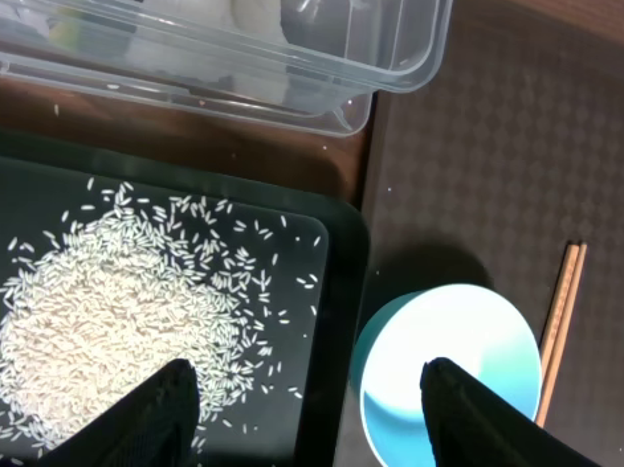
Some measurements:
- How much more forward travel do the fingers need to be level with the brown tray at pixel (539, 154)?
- 24.3 cm
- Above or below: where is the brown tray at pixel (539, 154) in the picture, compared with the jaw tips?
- above
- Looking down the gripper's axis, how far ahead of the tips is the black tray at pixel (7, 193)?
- 13.9 cm
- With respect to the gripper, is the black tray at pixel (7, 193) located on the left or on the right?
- left
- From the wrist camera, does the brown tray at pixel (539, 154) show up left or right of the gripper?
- right
